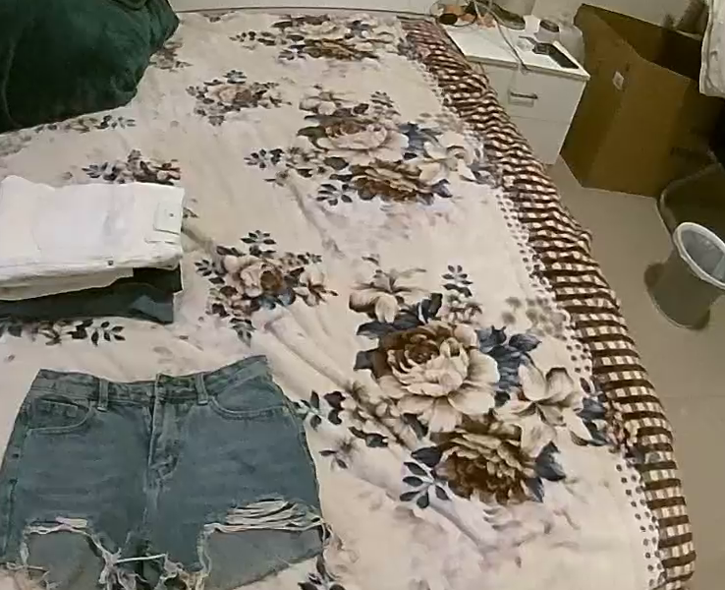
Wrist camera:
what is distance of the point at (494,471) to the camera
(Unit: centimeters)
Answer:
83.6
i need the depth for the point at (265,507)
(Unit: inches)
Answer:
28.8
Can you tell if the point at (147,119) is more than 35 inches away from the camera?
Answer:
Yes.
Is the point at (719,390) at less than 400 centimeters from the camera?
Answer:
Yes.
